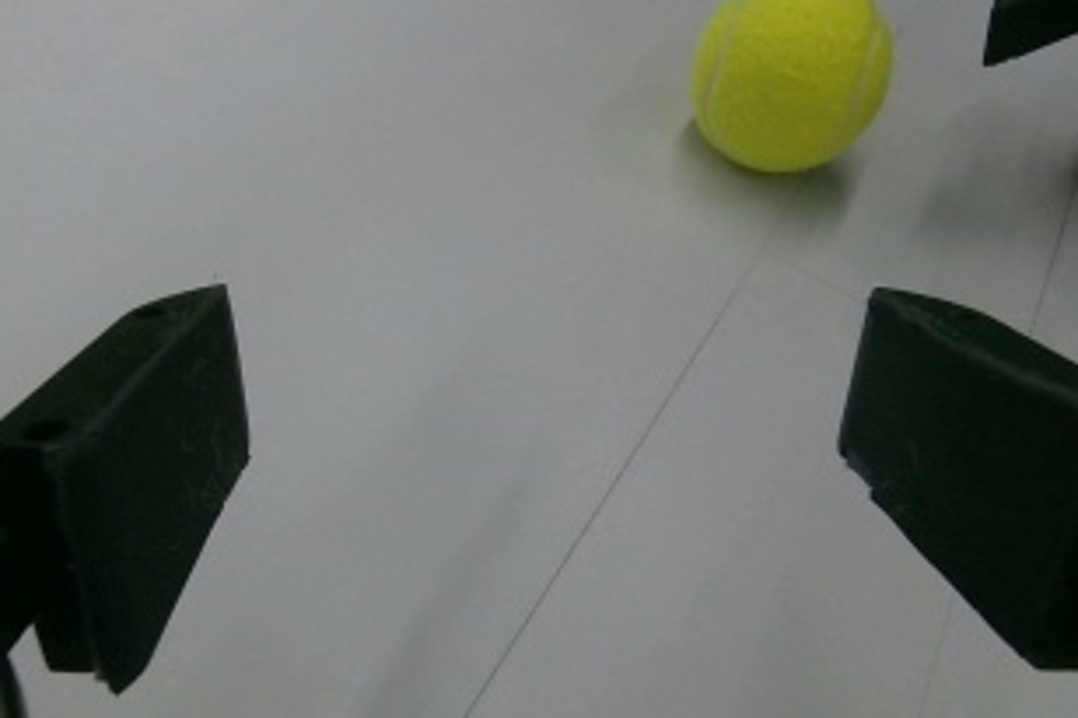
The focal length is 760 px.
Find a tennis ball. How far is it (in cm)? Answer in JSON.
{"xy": [792, 57], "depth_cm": 24.2}
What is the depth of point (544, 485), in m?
0.207
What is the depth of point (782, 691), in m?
0.184
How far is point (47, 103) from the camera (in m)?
0.264
